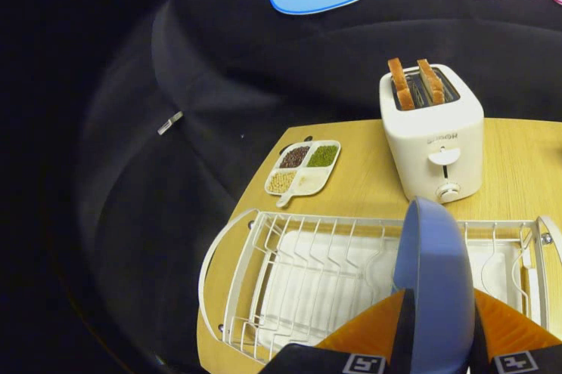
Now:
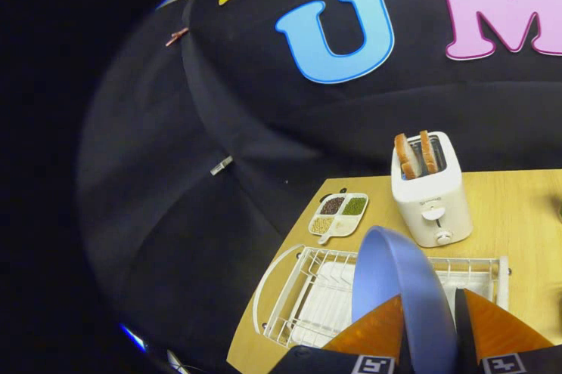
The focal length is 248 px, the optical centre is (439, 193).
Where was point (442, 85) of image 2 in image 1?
[444, 18]
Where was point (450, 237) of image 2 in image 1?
[457, 192]
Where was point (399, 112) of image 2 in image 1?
[387, 46]
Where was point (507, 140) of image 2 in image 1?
[508, 88]
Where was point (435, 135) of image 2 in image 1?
[436, 67]
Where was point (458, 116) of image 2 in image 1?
[459, 54]
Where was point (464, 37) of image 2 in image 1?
out of view
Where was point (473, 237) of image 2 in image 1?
[481, 193]
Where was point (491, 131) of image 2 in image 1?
[492, 76]
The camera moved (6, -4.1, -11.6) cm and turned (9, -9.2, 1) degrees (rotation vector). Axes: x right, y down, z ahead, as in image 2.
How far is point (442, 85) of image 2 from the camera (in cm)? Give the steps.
In image 1: (444, 18)
Lens distortion: too large to triangulate
Depth ≈ 53.9 cm
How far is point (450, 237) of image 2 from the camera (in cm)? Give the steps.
In image 1: (457, 192)
Lens distortion: too large to triangulate
Depth ≈ 45.1 cm
